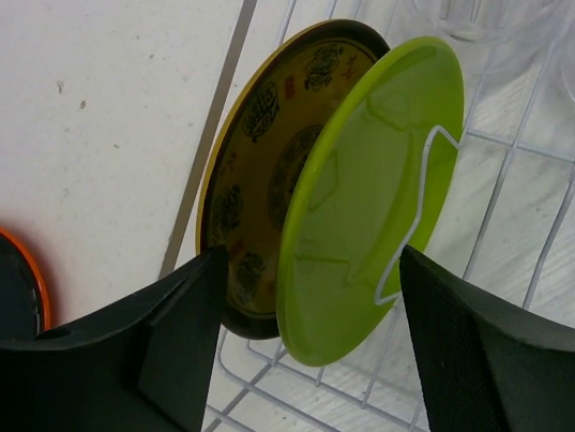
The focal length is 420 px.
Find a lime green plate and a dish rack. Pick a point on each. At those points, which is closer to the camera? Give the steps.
Lime green plate: pixel (351, 213), depth ≈ 16.2 cm
Dish rack: pixel (544, 223), depth ≈ 24.1 cm
Compare the depths: 16.2 < 24.1
Closer: lime green plate
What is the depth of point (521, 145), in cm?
24.4
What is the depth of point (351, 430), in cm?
26.9
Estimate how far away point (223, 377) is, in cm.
29.5
